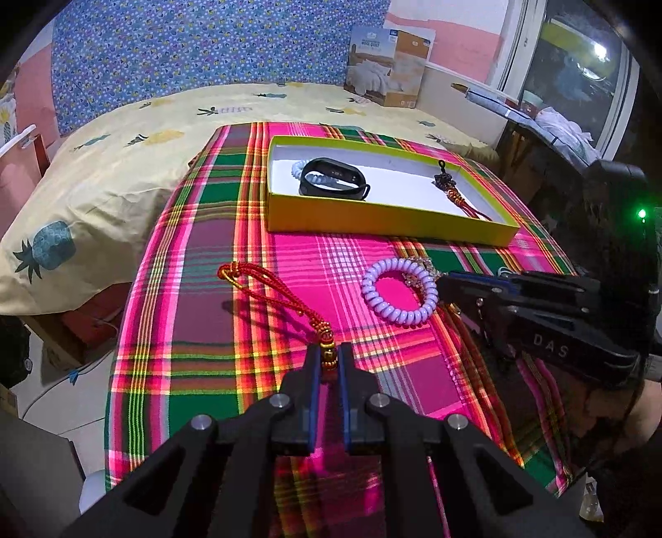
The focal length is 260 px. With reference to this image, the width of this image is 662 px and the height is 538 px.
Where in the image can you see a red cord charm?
(273,290)

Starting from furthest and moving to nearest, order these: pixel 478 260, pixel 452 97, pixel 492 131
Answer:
pixel 452 97 > pixel 492 131 > pixel 478 260

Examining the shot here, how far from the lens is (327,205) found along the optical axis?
0.589ft

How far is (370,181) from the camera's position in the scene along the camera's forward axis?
27.9 cm

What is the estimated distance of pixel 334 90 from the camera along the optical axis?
1186mm

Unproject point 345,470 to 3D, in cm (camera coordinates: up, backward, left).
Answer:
(-8.8, -9.7, -0.9)

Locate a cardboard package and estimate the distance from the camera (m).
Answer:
[389,70], 0.996 m

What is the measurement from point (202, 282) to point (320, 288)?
78mm

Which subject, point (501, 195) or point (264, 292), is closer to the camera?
point (264, 292)

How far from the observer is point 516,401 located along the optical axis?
5.09 inches

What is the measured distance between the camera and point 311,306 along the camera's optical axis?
0.512ft

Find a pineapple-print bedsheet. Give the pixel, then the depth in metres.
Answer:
[124,166], 0.357 metres

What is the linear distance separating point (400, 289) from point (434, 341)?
0.148 feet

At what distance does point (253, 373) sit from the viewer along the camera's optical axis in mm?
122

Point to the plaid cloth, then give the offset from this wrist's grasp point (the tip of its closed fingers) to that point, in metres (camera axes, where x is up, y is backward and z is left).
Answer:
[199, 290], offset (0.031, -0.016, 0.081)

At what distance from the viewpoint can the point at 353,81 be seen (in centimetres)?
123.3

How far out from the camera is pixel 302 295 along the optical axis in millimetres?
160

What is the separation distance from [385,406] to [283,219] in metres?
0.151

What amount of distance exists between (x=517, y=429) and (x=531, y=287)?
0.101 meters

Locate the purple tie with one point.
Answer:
(372, 296)

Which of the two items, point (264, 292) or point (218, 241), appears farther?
point (218, 241)

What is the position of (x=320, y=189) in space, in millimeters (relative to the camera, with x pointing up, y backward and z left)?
(83, -213, 6)
